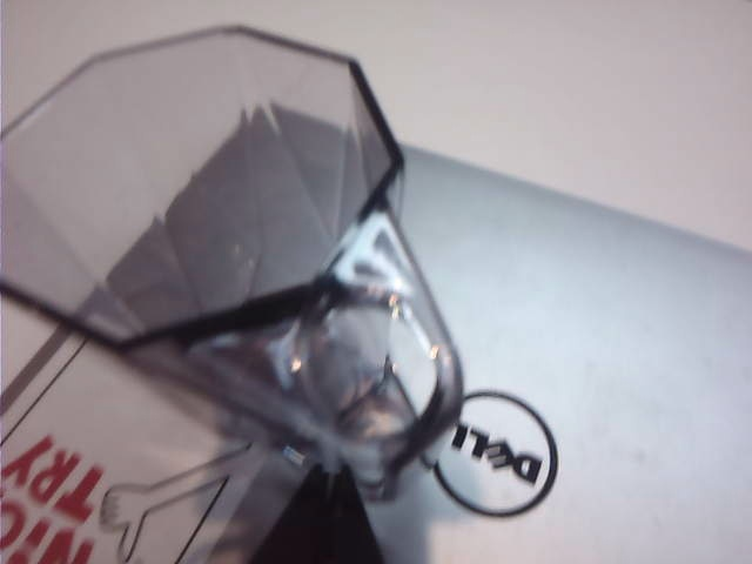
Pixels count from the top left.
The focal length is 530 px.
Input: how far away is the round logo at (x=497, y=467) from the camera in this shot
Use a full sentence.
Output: The z-distance from the camera to the round logo at (x=497, y=467) is 16.9cm.
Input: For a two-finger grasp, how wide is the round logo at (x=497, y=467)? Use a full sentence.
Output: Measured across, the round logo at (x=497, y=467) comes to 3.3cm.
